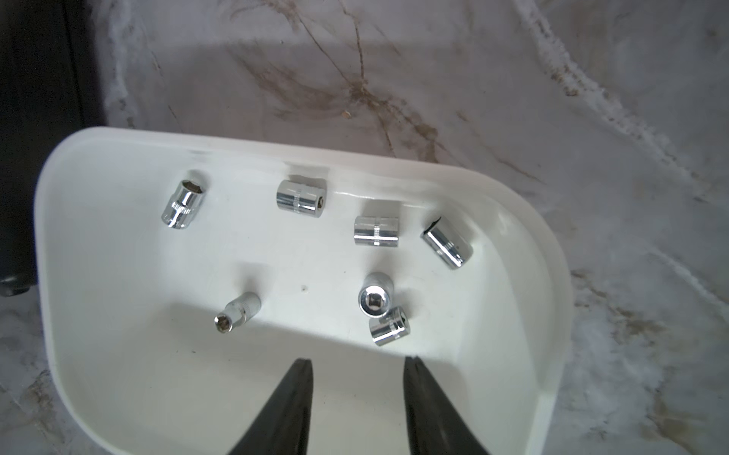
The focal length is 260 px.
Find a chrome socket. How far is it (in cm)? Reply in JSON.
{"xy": [441, 236], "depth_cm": 13.8}
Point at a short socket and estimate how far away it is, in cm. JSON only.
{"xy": [183, 204], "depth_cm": 16.9}
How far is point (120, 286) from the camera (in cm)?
16.7
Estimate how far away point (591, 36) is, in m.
0.129
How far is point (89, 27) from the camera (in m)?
0.182
